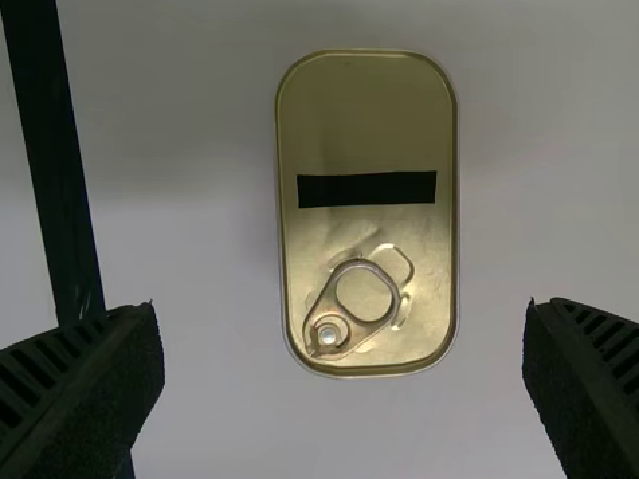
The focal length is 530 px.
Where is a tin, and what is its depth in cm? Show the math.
Pixel: (365, 137)
Edges: (365, 49), (368, 375)
Span in pixels = sqrt((368 - 365)^2 + (375 - 49)^2) = 326 px
Real span ≈ 10.1 cm
Depth = focal length * real span / span in pixels = 530 * 10.1 / 326 = 16.4 cm
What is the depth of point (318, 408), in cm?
22.1
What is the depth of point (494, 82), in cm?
21.0
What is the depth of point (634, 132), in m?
0.22
